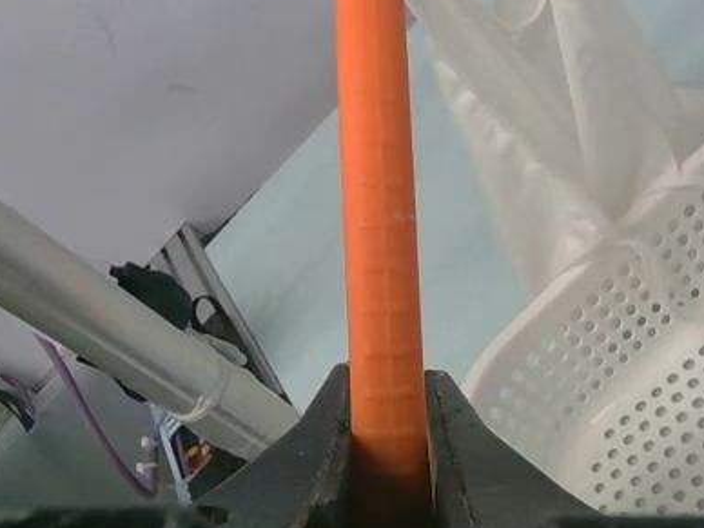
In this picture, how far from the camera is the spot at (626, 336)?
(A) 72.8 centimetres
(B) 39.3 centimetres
(B) 39.3 centimetres
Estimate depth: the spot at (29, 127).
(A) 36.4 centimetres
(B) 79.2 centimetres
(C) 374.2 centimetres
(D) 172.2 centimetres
(B) 79.2 centimetres
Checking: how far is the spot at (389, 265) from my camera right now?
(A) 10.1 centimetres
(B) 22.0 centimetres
(A) 10.1 centimetres
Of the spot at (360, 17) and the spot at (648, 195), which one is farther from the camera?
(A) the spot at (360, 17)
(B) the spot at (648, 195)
(B) the spot at (648, 195)
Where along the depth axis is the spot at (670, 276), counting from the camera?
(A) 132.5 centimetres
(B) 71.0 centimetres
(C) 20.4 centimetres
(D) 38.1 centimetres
(D) 38.1 centimetres
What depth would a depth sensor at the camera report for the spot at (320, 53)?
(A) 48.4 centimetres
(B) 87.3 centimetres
(B) 87.3 centimetres
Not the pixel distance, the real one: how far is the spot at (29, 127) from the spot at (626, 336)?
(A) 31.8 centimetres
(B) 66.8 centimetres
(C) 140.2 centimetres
(B) 66.8 centimetres
